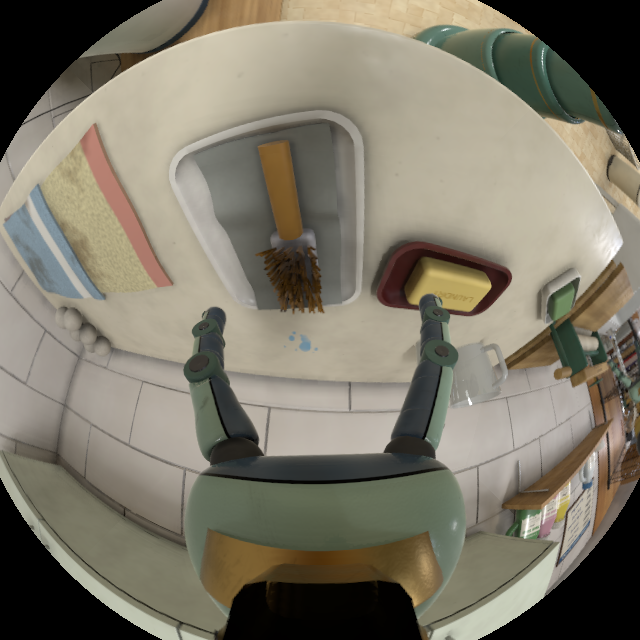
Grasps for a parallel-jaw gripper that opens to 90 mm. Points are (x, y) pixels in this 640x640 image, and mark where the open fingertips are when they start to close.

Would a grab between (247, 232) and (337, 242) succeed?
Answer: Yes

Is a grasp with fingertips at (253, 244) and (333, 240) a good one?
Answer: Yes

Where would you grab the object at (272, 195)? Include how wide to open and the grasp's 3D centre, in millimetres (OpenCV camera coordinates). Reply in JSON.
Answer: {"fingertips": [[255, 242], [330, 234]], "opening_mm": 70, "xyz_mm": [-26, -73, 180]}

